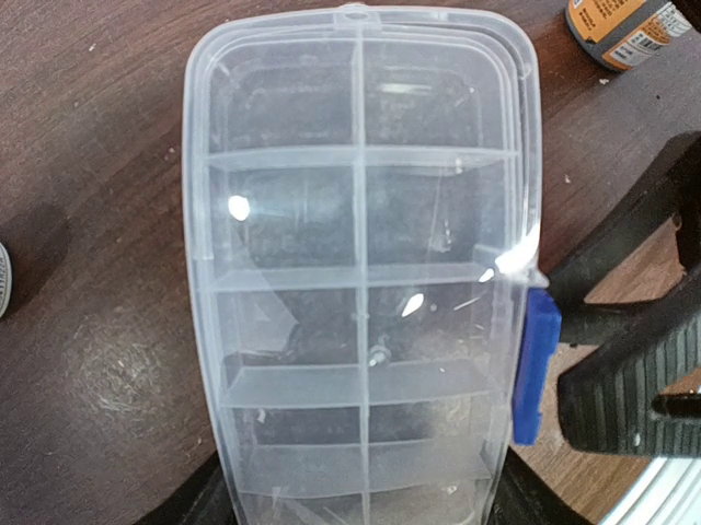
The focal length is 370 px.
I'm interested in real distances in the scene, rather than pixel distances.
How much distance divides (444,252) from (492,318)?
0.016 m

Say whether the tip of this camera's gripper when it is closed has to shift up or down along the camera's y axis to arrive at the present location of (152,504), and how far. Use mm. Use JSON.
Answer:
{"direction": "down", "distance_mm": 29}

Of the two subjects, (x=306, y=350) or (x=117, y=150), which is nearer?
(x=306, y=350)

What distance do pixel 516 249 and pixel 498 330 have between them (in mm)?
16

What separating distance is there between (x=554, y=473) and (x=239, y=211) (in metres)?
0.155

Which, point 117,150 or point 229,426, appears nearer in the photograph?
point 229,426

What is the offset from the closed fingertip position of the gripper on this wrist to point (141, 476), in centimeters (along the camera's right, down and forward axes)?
(-7.7, 1.7, 0.6)

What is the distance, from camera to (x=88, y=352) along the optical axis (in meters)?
0.100

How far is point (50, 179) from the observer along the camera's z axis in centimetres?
10.1

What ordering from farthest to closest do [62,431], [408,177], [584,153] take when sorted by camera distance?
[584,153] > [62,431] > [408,177]

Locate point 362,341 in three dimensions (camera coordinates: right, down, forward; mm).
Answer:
(0, 13, 69)

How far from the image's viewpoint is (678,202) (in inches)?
3.00

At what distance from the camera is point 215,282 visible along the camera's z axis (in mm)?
65

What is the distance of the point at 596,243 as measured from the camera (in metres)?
0.086

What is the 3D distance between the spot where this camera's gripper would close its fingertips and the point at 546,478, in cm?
8.9

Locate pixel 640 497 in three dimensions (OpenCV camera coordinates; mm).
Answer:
(152, 122, 135)

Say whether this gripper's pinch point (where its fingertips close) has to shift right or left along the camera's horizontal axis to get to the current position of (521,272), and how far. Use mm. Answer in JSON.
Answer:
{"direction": "right", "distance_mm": 28}

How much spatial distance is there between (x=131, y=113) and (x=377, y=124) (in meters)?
0.104

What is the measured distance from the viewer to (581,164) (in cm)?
14.0

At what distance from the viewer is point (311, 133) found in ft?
0.201

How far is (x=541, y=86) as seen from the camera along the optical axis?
14.0 cm

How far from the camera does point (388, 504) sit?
72 millimetres

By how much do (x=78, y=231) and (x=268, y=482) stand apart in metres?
0.104

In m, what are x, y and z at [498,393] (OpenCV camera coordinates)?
(0.027, 0.024, 0.067)

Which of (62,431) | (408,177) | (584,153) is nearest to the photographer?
(408,177)
